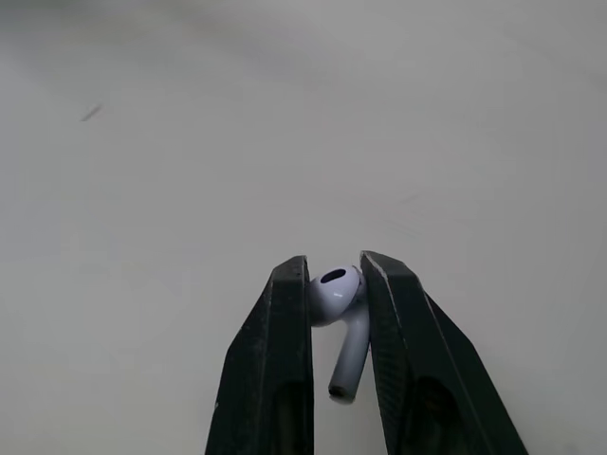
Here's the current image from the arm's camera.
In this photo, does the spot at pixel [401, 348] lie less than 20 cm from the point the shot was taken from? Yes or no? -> Yes.
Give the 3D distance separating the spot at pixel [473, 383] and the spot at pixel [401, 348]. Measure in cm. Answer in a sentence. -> From the spot at pixel [473, 383] to the spot at pixel [401, 348] it is 1.3 cm.
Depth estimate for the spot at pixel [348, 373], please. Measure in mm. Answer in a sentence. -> The range from the camera to the spot at pixel [348, 373] is 78 mm.
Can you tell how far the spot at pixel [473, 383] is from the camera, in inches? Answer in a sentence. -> Along the camera's viewing axis, the spot at pixel [473, 383] is 2.4 in out.
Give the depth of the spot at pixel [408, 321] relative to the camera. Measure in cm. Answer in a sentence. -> Along the camera's viewing axis, the spot at pixel [408, 321] is 6.7 cm out.
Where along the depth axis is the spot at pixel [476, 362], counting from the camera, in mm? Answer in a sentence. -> From the viewpoint of this photo, the spot at pixel [476, 362] is 65 mm away.
